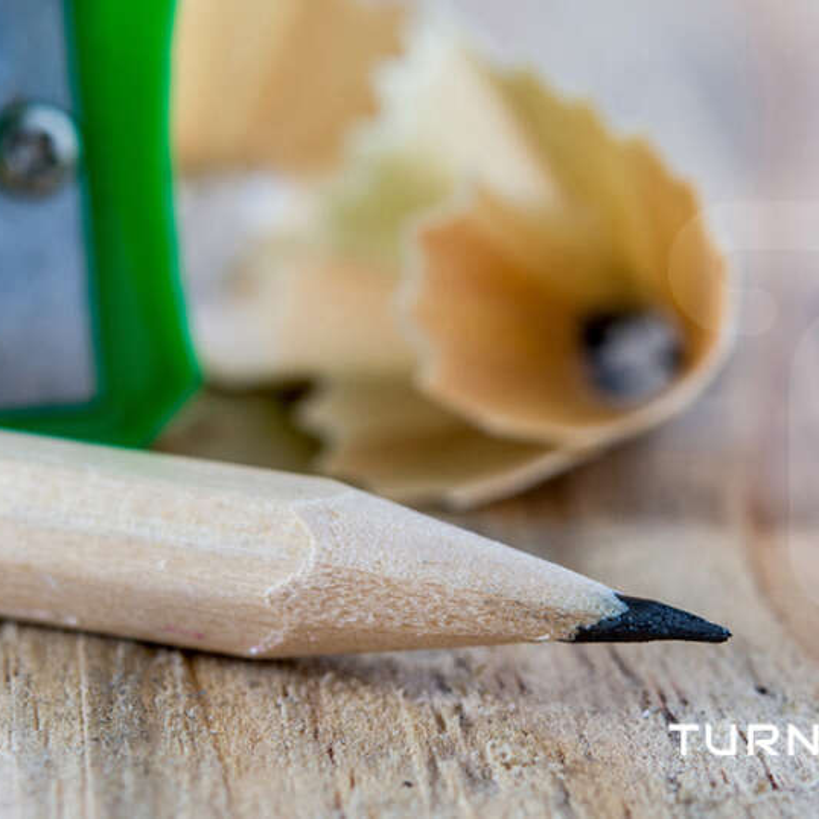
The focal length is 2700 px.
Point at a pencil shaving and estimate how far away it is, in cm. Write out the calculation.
Position in the image: (481, 286)
Edge pixels: (210, 370), (701, 226)
Apparent size = √((701 - 210)² + (370 - 226)²) = 512 px
True size ≈ 2.4 cm
Distance = focal length · true size / apparent size = 2700 · 2.4 / 512 = 12.7 cm
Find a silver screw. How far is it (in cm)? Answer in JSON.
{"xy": [31, 148], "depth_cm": 11.6}
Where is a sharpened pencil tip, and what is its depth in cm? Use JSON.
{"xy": [650, 626], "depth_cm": 9.7}
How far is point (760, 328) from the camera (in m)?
0.14
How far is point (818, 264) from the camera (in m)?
0.15
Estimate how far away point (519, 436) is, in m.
0.12
